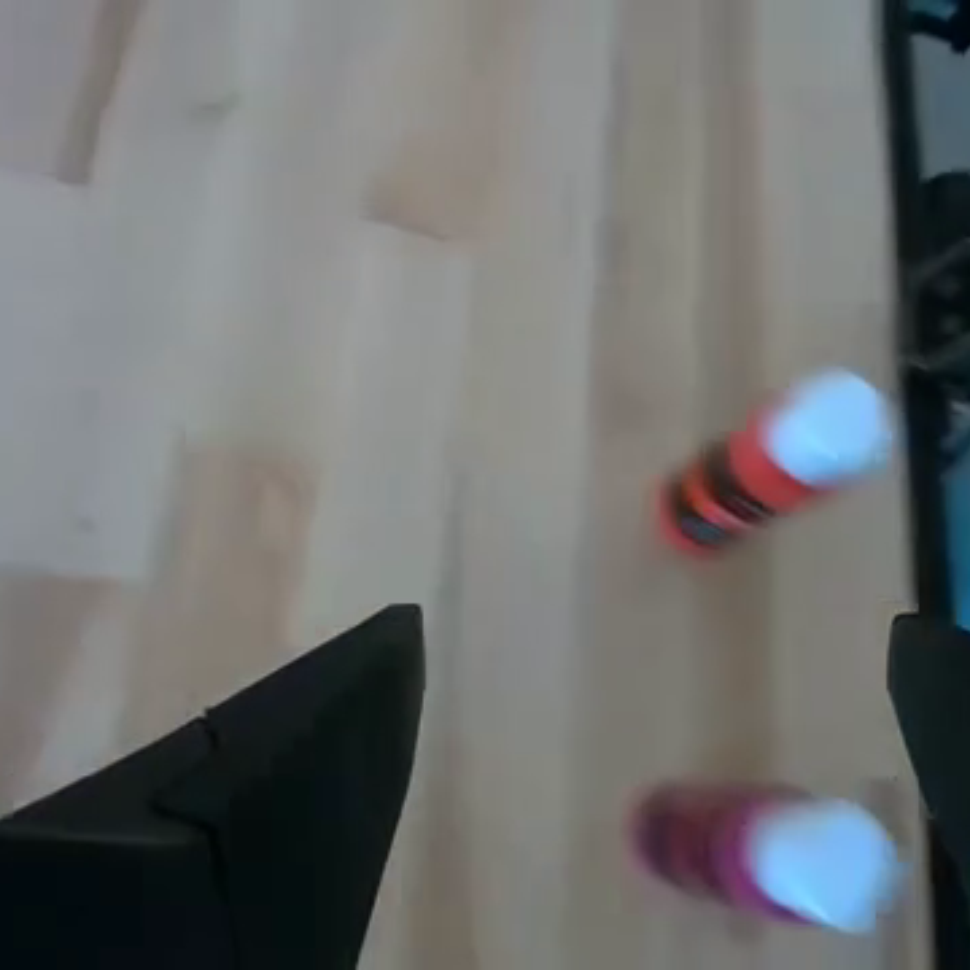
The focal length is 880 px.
**How much reach is still needed along the approach axis to get level with the orange paint bottle at (809, 443)? Answer in a sentence.**
In the gripper's forward direction, the gap from the tips to the orange paint bottle at (809, 443) measures 13.2 cm.

**Is the gap between the fingertips and the white cap at (823, 852) smaller than 5 cm? Write 1 for yes and 0 for no.**
0

**How far do the arm's fingertips sit from the pink paint bottle at (769, 850)? Reply in plain English.**
Straight-line range from the fingertips to the pink paint bottle at (769, 850): 12.3 cm.

